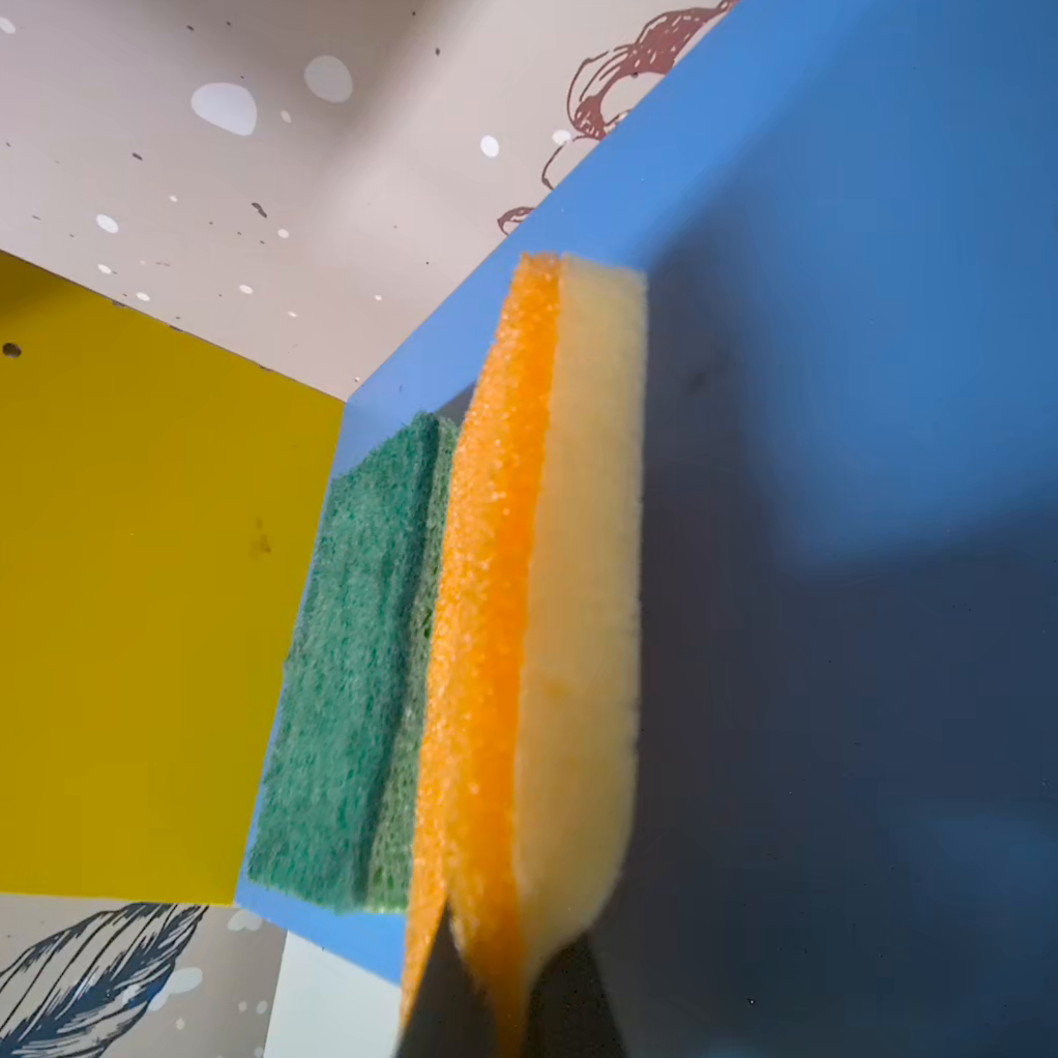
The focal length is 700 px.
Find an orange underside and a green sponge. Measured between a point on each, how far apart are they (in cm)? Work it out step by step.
Orange underside: at (467, 814), depth: about 7.5 cm
Green sponge: at (336, 822), depth: about 16.1 cm
Offset in the image plane: about 5.4 cm
Depth offset = 16.1 - 7.5 = 8.6 cm
Straight-line distance = sqrt(offset in the image plane^2 + depth offset^2) = sqrt(5.4^2 + 8.6^2) = 10.2 cm
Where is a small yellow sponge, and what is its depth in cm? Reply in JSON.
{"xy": [529, 732], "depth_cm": 7.6}
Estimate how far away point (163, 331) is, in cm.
29.4
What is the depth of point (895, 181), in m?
0.111
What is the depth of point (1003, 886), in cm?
7.2
